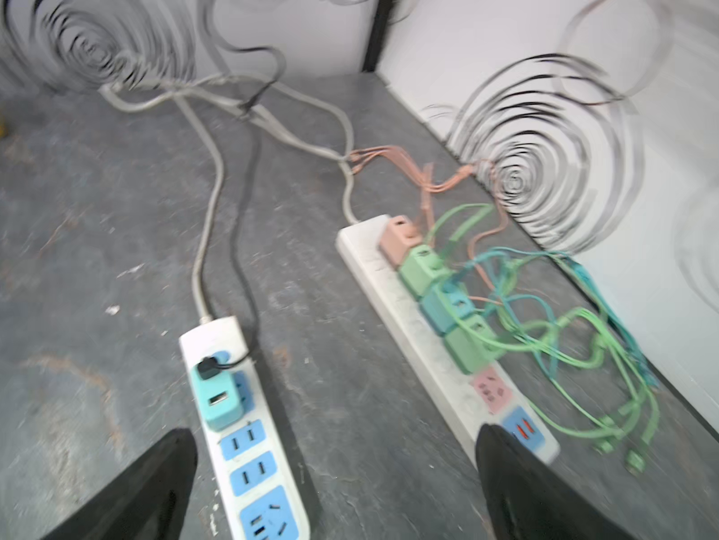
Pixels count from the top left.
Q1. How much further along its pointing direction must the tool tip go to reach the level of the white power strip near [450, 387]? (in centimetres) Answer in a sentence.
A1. The white power strip near [450, 387] lies ahead of the gripper tips, along the gripper axis, by 15.4 cm.

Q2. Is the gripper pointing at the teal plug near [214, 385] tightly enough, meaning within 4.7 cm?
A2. No

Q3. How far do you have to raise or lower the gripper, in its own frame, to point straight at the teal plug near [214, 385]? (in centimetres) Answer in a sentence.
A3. For the arm to point straight at the teal plug near [214, 385], its up/down shift in the end effector's frame is 8.0 cm down.

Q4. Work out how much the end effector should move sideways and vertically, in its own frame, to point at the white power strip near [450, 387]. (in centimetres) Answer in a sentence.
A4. To center the white power strip near [450, 387] on the tool axis, the gripper moves 11.7 cm right and 14.6 cm down.

